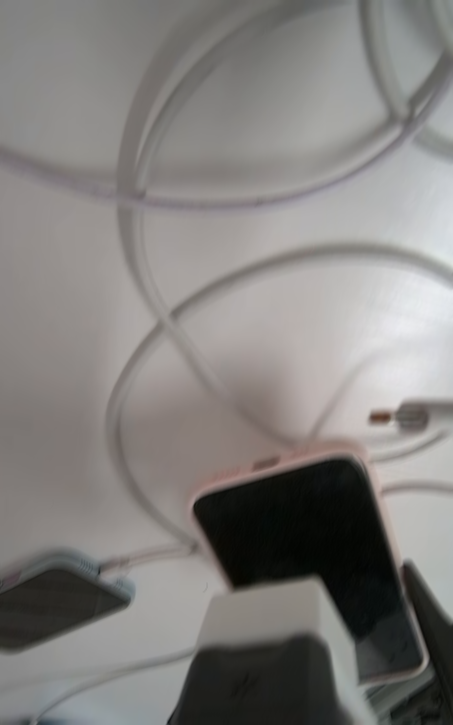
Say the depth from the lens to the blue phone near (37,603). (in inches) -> 13.0
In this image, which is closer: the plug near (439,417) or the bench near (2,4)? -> plug
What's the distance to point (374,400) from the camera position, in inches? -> 8.8
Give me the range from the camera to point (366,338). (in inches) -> 8.1
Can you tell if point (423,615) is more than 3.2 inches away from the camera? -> yep
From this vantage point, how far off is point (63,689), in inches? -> 17.6
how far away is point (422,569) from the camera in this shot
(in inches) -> 12.1
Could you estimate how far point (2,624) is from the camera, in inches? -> 13.9
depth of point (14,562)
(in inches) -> 12.5
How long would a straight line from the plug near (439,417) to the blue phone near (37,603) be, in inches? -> 14.1
